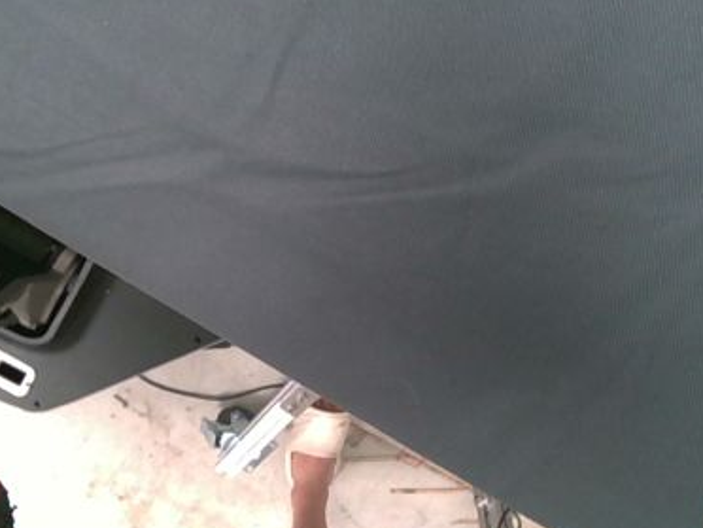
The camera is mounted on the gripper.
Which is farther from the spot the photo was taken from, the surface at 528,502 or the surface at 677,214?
The surface at 528,502 is further away.

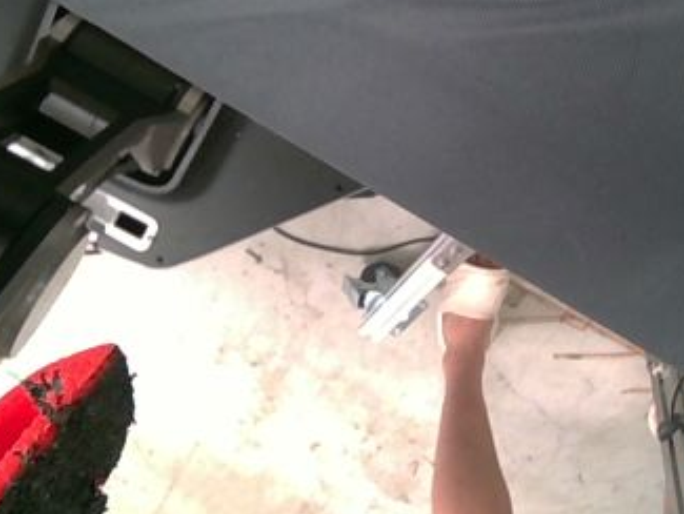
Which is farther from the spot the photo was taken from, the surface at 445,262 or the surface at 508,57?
The surface at 445,262 is further away.

